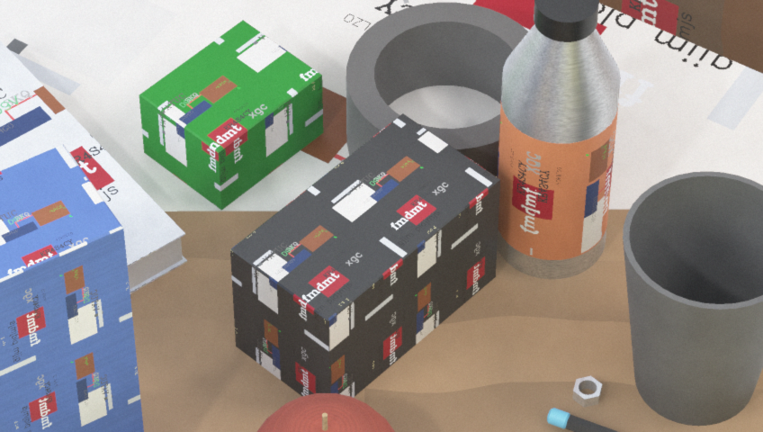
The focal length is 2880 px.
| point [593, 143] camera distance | 1.4m |
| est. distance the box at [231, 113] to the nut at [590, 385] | 0.2m |
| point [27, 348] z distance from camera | 1.2m |
